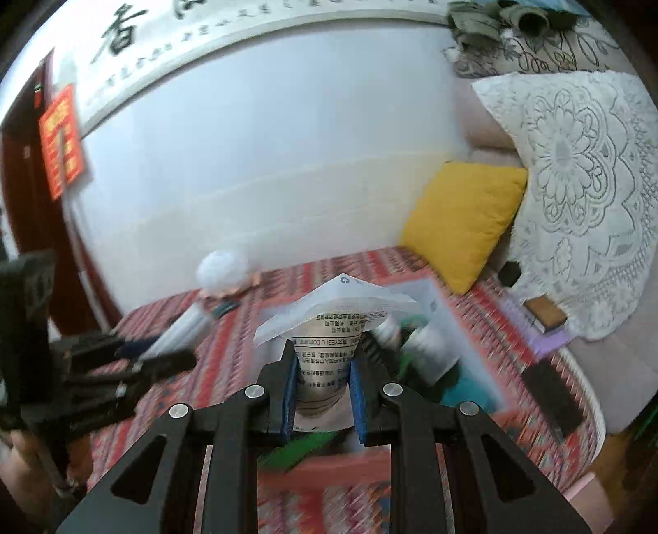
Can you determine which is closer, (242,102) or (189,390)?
(189,390)

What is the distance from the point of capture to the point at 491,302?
0.495 meters

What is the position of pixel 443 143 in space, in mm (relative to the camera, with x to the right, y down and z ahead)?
(400, -458, 709)

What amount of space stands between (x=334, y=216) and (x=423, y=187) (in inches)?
12.78

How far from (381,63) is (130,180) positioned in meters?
0.964

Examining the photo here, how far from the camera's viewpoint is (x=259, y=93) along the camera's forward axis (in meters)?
0.612

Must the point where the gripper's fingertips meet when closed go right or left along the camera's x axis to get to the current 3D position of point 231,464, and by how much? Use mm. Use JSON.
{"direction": "left", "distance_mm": 23}

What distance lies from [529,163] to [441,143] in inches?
14.82

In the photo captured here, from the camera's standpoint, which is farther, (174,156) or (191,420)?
(174,156)

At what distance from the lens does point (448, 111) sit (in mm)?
654

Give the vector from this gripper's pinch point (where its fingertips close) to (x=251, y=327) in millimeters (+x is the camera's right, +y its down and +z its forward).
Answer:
(-181, 83, 453)

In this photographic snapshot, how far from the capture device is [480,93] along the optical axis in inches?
18.48

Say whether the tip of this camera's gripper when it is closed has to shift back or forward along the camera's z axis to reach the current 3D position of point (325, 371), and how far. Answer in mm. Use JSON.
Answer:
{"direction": "back", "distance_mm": 32}

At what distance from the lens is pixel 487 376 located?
0.247m

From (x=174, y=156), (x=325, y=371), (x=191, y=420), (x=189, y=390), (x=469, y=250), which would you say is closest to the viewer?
(x=191, y=420)

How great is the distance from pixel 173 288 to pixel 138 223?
30.0cm

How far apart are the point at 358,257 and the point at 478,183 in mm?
432

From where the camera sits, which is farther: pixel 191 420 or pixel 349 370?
pixel 349 370

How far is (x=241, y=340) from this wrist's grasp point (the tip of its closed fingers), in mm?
472

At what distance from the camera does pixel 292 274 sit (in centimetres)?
77.8

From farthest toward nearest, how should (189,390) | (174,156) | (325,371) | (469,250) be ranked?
(174,156) > (469,250) > (189,390) > (325,371)

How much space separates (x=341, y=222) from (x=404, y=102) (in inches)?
18.38

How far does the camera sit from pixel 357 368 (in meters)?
0.091

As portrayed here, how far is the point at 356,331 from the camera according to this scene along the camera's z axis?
9.8 cm

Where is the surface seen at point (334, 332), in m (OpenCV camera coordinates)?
(0.003, 0.021, 0.095)

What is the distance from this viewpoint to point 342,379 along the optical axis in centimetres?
9.9

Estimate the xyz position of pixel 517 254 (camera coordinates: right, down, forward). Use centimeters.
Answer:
(48.0, -5.8, 50.2)
